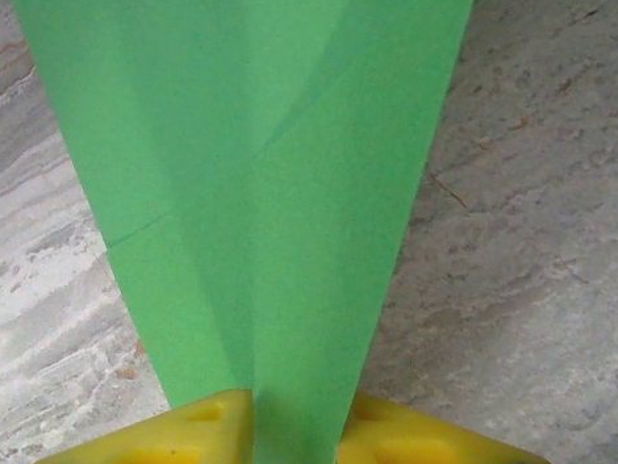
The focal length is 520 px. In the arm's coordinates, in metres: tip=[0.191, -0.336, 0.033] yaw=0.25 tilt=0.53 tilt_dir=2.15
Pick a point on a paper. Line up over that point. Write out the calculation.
Paper: at (246, 63)
Where the gripper would land: (284, 416)
Error right in the picture: about -0.009 m
Error up in the picture: about 0.068 m
Picture right, in the arm's axes = (cos(yaw), sin(yaw)) = (cos(0.25), sin(0.25)) = (0.969, 0.247)
Picture up, in the arm's axes = (-sin(yaw), cos(yaw)) = (-0.247, 0.969)
Move = error right * picture right + error up * picture up = -0.009 * (0.969, 0.247) + 0.068 * (-0.247, 0.969) = (-0.026, 0.064) m
Goal = tip + move = (0.191, -0.336) + (-0.026, 0.064) = (0.165, -0.272) m
Length of the move = sqrt((-0.026)^2 + 0.064^2) = 0.069 m
Lined up already (within 0.02 m)? 0.069 >= 0.02, so no
